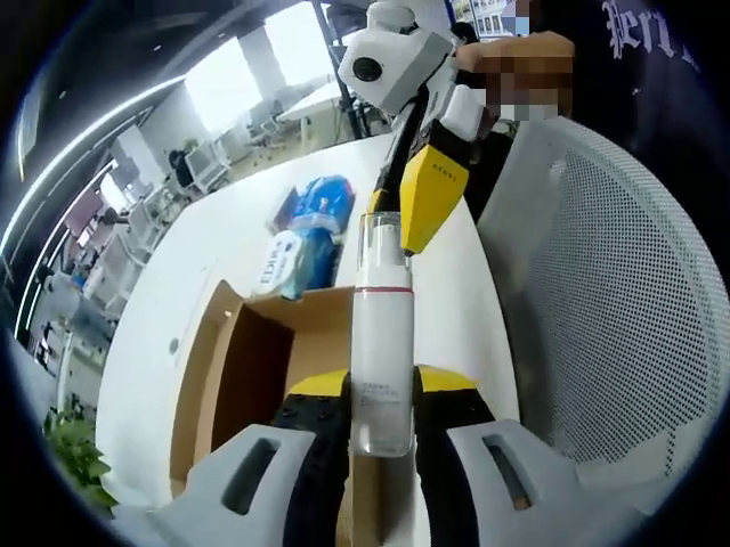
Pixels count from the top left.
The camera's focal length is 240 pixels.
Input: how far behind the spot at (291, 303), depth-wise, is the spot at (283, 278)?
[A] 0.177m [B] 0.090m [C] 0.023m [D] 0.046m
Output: D
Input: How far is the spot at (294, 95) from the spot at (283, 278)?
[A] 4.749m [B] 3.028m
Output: A
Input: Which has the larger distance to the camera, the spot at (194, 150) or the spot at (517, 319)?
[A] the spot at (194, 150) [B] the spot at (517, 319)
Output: A
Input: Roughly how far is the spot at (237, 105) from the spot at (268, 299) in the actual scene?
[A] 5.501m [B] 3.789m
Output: A
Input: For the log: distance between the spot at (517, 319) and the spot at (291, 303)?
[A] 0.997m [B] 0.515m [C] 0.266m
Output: C
